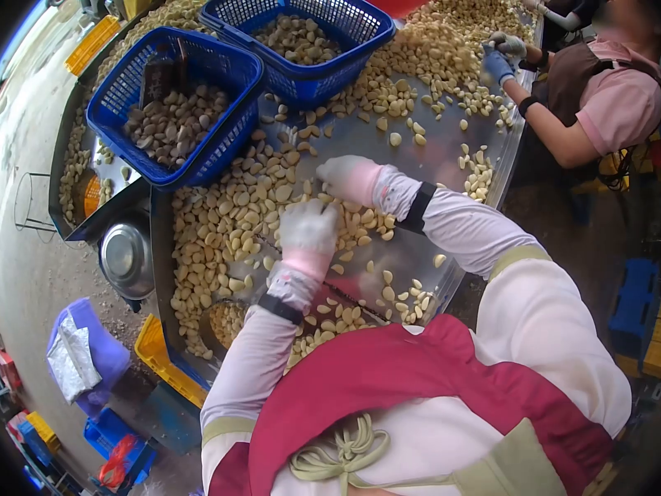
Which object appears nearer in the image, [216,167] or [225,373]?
[225,373]

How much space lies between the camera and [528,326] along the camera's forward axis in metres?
0.181

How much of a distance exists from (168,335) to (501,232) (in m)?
0.580

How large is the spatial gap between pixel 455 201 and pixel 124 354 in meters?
1.622

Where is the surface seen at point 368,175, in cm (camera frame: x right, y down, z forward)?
(5.6, -10.8, 36.3)

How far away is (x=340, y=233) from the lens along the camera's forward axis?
0.453 metres

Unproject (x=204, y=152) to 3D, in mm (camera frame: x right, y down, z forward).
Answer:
(-163, -121, 278)

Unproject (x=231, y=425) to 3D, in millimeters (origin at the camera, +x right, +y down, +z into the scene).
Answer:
(-117, 204, 222)

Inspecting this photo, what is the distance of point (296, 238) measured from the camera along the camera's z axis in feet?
1.201

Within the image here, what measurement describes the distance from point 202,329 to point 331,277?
0.324m

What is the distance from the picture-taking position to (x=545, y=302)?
0.587 ft

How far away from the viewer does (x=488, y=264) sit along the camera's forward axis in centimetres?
28.6

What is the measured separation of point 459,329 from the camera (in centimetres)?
21.8

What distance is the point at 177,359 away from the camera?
401 millimetres

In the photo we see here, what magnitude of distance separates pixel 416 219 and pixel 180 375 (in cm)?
78.8

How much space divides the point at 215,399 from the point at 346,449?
0.195 meters

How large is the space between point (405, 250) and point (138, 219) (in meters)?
0.630

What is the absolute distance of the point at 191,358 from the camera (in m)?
0.433

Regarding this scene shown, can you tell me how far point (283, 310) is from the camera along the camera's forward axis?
1.096 feet
